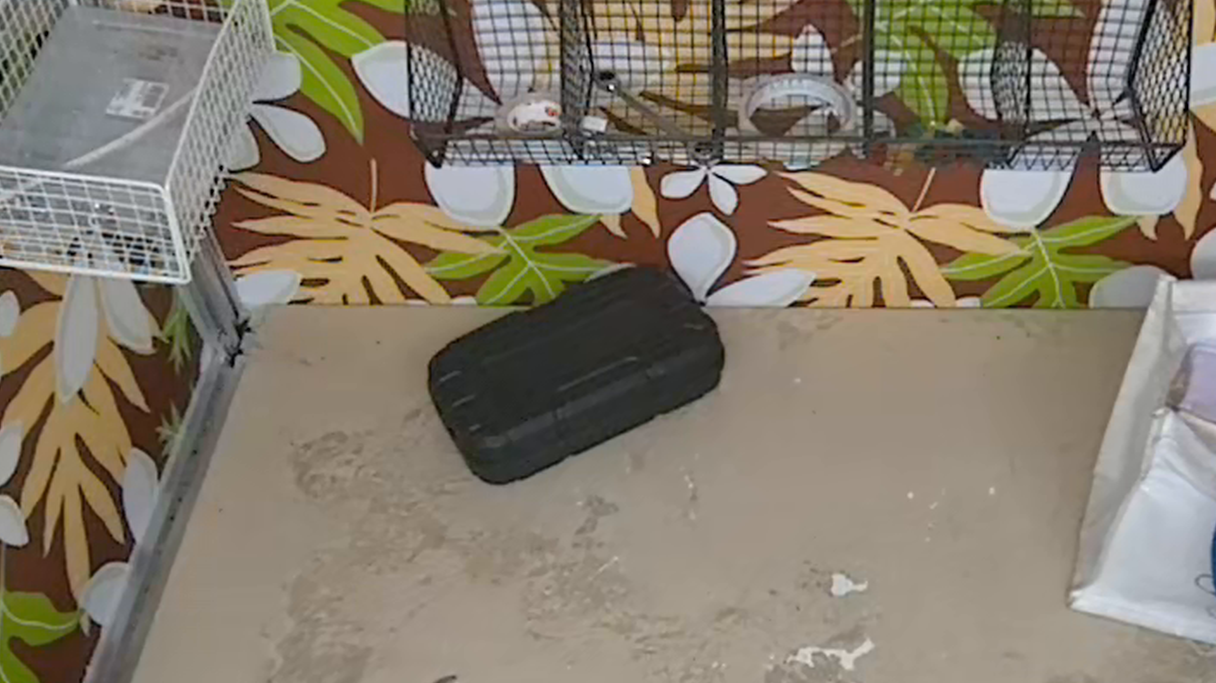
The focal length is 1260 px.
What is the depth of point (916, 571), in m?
1.05
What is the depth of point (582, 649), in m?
1.01
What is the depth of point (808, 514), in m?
1.09
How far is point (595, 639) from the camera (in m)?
1.02
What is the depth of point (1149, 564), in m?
0.98
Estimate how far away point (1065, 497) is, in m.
1.11
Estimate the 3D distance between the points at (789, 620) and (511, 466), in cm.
27.3
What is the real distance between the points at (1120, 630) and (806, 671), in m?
0.26
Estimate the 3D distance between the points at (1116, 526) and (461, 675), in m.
0.52
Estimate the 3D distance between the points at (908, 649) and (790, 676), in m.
0.10
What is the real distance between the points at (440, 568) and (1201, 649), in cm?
62.5
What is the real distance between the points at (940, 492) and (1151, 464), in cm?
24.0
